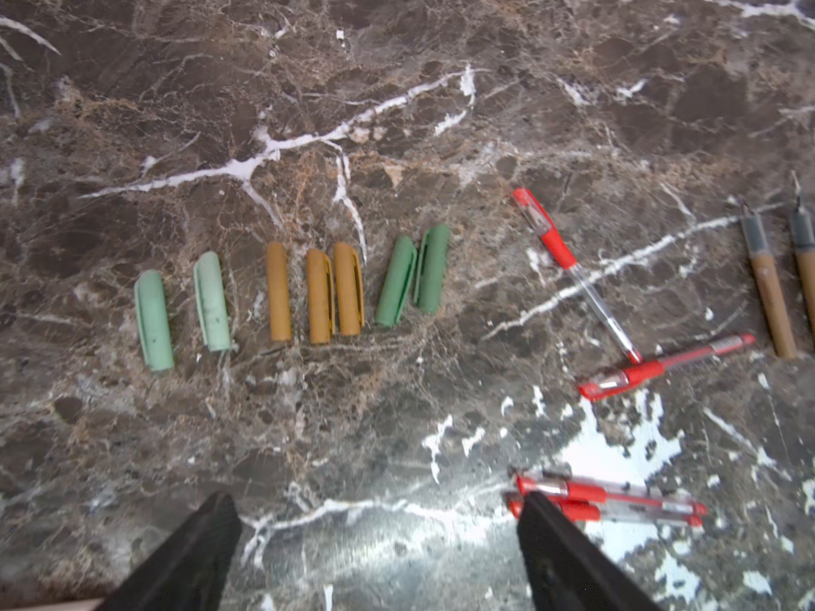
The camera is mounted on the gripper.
Q: How far are the tips of the gripper jaws from the tan pen located at (762, 263) in centimeters? Tell me briefly.
A: 36.1 cm away.
